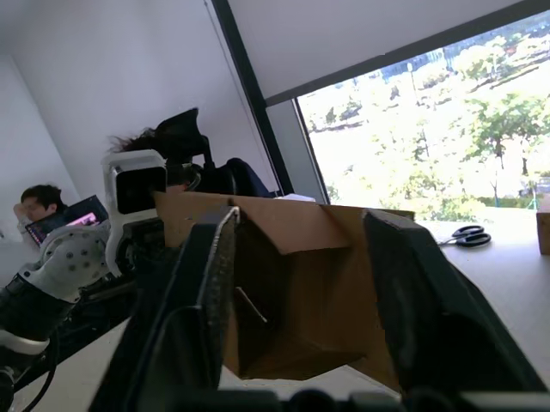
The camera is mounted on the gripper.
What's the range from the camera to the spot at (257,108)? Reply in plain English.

111.0 centimetres or so.

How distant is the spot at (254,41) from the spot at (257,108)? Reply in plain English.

20.2 centimetres

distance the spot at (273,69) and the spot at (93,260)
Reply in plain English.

86.3 centimetres or so.

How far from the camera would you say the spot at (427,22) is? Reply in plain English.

The depth is 75.7 centimetres.

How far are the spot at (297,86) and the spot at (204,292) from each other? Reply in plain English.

I'd say 100.3 centimetres.

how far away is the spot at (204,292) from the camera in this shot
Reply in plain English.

Looks like 6.4 centimetres.

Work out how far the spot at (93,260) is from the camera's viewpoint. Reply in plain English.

30.9 centimetres from the camera.

